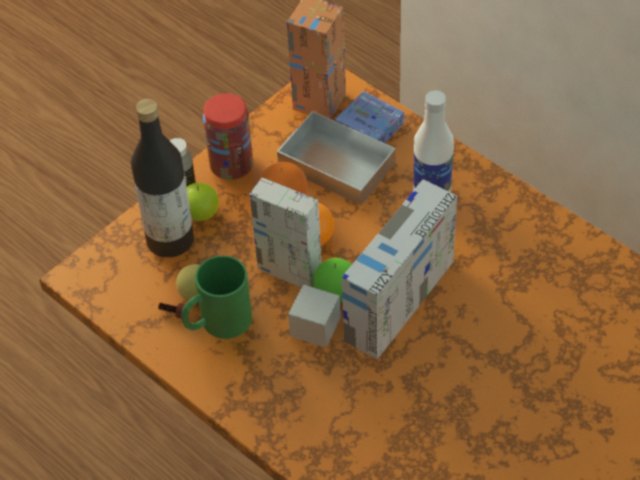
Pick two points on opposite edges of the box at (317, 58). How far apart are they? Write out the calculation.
Physical span: about 9.3 cm
Edges: (289, 60), (344, 58)
Span in the image = sqrt((344 - 289)^2 + (60 - 58)^2) = 55 px
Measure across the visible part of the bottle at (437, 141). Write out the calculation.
Physical span: about 5.9 cm
Edges: (414, 140), (453, 142)
Span in the image = sqrt((453 - 414)^2 + (142 - 140)^2) = 39 px
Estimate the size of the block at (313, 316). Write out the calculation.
Physical span: about 7.9 cm
Edges: (306, 341), (322, 291)
Span in the image = sqrt((322 - 306)^2 + (341 - 291)^2) = 52 px
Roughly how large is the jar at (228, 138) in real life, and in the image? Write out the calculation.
Physical span: about 14.4 cm
Edges: (223, 94), (233, 179)
Span in the image = sqrt((233 - 223)^2 + (179 - 94)^2) = 86 px
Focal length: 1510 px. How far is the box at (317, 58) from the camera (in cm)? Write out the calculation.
Depth = focal length * physical span / span in the image = 1510 * 9.3 / 55 = 255.3 cm
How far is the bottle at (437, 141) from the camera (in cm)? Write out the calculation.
Depth = focal length * physical span / span in the image = 1510 * 5.9 / 39 = 228.4 cm
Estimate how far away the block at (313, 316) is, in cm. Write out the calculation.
Depth = focal length * physical span / span in the image = 1510 * 7.9 / 52 = 229.4 cm
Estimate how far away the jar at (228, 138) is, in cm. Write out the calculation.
Depth = focal length * physical span / span in the image = 1510 * 14.4 / 86 = 252.8 cm
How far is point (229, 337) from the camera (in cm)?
226.0
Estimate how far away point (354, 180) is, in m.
2.444
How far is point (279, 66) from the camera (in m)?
3.932
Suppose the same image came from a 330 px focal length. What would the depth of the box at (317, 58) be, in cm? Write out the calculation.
Depth = focal length * physical span / span in the image = 330 * 9.3 / 55 = 55.8 cm
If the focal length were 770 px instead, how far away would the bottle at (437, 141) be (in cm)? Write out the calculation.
Depth = focal length * physical span / span in the image = 770 * 5.9 / 39 = 116.5 cm
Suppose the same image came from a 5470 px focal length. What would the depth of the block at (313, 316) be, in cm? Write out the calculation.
Depth = focal length * physical span / span in the image = 5470 * 7.9 / 52 = 831.0 cm
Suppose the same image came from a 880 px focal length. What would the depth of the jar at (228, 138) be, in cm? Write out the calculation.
Depth = focal length * physical span / span in the image = 880 * 14.4 / 86 = 147.3 cm
